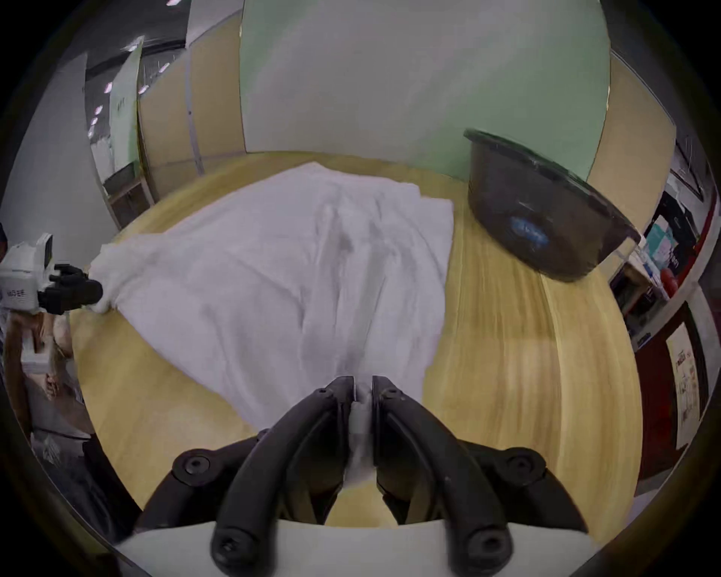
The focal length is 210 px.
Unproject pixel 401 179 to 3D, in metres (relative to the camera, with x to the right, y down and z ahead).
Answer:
(0.096, -0.255, 0.449)

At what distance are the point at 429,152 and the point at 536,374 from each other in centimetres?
55.0

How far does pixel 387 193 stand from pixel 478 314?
9.46 inches

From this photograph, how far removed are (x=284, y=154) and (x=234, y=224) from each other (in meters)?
0.478

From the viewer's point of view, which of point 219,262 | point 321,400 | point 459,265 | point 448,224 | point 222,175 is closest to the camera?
point 321,400

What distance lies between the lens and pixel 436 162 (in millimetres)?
485

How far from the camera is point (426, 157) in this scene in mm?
485

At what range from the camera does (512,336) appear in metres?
0.189

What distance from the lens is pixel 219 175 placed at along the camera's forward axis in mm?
492

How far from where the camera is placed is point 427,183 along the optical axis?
1.452 feet

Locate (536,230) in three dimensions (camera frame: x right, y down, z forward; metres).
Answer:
(0.241, -0.080, 0.219)

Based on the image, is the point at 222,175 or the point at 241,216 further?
the point at 222,175

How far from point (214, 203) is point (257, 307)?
0.312m

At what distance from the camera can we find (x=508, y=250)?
282mm

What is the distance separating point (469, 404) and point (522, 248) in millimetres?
241

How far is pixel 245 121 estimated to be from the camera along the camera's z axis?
55.2 cm

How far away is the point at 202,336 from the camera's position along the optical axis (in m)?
0.158

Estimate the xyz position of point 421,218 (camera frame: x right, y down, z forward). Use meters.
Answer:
(0.086, -0.100, 0.285)

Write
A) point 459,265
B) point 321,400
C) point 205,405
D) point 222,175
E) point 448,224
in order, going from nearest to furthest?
point 321,400 < point 205,405 < point 459,265 < point 448,224 < point 222,175

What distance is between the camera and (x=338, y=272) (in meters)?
0.205

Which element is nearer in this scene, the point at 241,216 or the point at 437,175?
the point at 241,216

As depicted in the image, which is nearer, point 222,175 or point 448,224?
point 448,224

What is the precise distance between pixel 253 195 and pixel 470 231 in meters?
0.391
